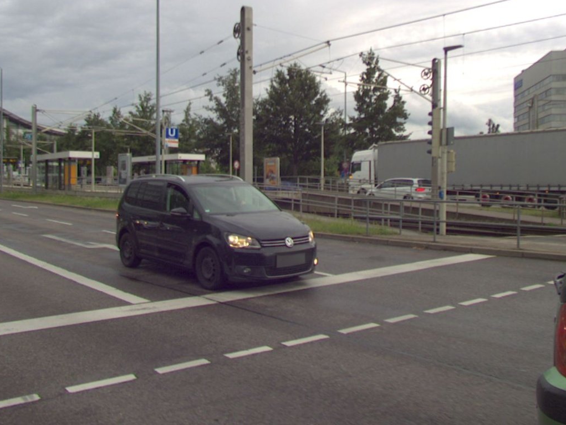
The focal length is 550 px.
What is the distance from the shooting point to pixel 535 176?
28.9 m

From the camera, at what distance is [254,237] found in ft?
24.9

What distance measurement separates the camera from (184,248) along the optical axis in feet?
26.8

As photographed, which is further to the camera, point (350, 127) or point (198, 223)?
point (350, 127)

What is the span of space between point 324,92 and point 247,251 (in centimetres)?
4865

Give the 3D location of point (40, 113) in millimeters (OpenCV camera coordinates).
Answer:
(-19483, -7693, 43302)

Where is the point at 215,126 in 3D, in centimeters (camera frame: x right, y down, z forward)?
(-805, -1002, 6523)

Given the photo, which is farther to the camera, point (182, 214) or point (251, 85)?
point (251, 85)

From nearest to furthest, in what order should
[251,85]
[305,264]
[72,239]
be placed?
[305,264] → [72,239] → [251,85]

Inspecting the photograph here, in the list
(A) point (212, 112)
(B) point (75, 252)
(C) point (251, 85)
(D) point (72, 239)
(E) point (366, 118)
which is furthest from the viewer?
(A) point (212, 112)

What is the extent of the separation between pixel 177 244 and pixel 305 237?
196cm

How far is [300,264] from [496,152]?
25574 millimetres

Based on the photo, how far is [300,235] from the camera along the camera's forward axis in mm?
7883

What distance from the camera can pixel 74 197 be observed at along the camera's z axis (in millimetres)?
36904

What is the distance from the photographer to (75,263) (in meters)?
10.6

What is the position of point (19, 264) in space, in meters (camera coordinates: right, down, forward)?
(-5.06, 0.98, 10.50)

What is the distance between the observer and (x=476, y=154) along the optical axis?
31.4 metres

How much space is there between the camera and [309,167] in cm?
6539

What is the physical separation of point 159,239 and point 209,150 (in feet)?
187

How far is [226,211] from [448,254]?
4850 mm

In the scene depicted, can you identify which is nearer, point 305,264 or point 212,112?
point 305,264

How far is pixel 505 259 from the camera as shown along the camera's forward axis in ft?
35.5

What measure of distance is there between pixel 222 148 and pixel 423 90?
132 ft
